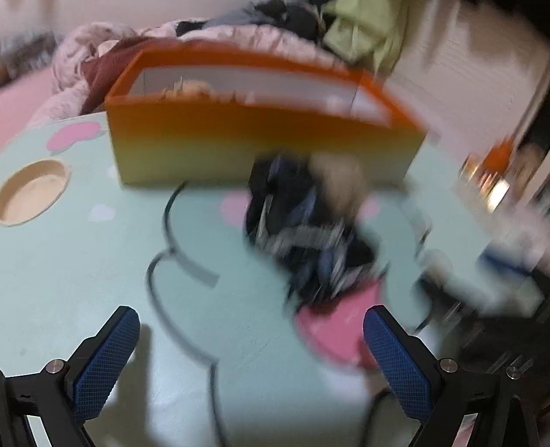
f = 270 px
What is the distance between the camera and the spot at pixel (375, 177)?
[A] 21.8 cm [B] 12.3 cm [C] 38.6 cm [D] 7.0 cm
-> [A]
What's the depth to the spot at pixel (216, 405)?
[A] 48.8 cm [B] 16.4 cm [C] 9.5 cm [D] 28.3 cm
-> [C]
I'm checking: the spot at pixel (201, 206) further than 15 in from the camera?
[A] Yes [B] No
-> [B]
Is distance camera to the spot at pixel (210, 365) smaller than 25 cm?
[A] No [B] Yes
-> [B]
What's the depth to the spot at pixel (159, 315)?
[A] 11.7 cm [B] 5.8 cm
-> [A]
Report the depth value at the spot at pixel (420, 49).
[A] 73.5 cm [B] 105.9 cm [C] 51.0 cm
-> [A]
